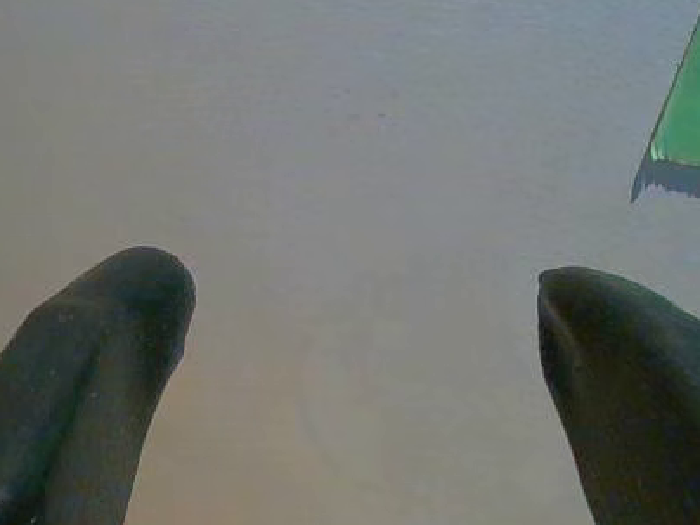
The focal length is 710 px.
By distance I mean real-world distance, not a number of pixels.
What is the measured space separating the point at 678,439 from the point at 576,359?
0.076 ft

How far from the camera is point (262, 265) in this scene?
0.403 meters

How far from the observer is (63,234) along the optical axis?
0.428 m

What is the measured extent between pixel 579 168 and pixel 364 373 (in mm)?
185

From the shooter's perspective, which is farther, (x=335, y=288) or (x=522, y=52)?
(x=335, y=288)

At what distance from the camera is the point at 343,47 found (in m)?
0.308

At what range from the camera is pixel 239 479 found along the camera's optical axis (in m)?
0.547

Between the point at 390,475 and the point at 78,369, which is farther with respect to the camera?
the point at 390,475

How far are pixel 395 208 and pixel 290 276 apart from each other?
3.23 inches

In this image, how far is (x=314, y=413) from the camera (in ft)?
1.548

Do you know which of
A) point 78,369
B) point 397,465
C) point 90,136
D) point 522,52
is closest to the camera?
point 78,369

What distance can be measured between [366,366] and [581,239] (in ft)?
0.503

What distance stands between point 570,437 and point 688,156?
0.770 ft

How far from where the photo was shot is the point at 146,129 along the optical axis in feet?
1.188

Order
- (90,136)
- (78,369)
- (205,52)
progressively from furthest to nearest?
(90,136) > (205,52) > (78,369)

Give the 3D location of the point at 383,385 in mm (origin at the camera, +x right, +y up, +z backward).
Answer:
(20, -74, -437)

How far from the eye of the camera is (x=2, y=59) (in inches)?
13.99

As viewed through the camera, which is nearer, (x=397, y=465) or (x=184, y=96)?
(x=184, y=96)

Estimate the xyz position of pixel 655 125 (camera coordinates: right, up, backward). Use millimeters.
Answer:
(123, 56, -292)

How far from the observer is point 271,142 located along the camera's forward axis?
35.0 centimetres

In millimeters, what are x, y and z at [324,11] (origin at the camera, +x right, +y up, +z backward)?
(-11, 109, -300)

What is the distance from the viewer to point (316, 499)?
0.538m

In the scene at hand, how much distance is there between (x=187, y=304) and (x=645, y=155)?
0.252 meters
